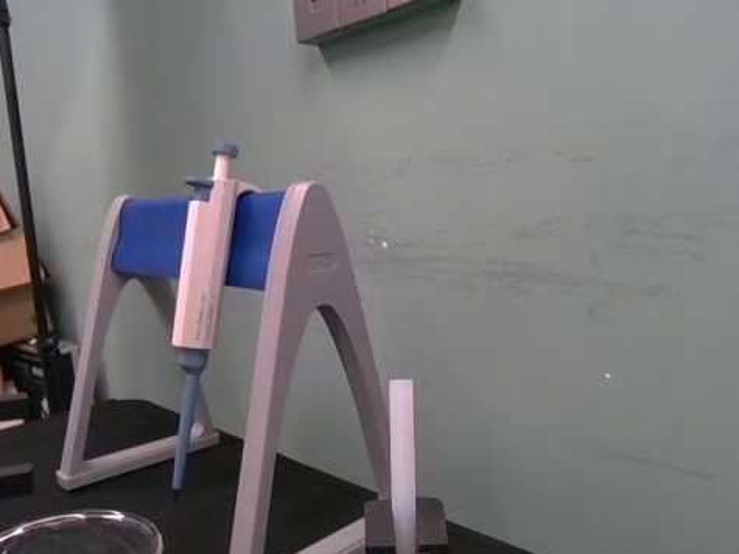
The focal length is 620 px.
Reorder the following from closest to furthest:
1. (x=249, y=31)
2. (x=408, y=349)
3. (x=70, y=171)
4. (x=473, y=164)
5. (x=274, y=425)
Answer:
(x=274, y=425)
(x=473, y=164)
(x=408, y=349)
(x=249, y=31)
(x=70, y=171)

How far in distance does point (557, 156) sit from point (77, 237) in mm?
1366

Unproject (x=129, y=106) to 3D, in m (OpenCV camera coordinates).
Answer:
(-0.512, -0.364, 1.314)

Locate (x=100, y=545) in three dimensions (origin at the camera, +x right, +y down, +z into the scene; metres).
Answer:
(-0.123, 0.123, 0.274)

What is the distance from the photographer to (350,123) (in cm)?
86.6

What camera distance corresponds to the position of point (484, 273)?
74.4 centimetres

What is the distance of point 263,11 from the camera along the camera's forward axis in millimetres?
966

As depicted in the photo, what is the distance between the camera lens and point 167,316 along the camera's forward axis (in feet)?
2.04

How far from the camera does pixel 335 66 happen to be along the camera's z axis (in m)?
0.87

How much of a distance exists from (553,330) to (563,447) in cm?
13.6

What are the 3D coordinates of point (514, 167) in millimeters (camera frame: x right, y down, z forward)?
(164, -124, 699)

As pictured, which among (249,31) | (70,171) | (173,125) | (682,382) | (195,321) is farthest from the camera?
(70,171)

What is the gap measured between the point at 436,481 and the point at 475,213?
372 millimetres

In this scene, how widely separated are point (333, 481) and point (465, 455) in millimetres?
287

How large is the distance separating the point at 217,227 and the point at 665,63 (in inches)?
17.48

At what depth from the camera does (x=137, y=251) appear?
550 millimetres

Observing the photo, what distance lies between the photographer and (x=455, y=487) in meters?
0.82

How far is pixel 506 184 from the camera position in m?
0.71

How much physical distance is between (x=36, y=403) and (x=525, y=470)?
1384 millimetres

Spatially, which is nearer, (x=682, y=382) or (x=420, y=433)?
(x=682, y=382)

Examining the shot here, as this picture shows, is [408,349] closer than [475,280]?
No

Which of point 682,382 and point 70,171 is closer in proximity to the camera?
point 682,382

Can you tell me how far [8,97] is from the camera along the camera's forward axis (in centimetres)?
101.9
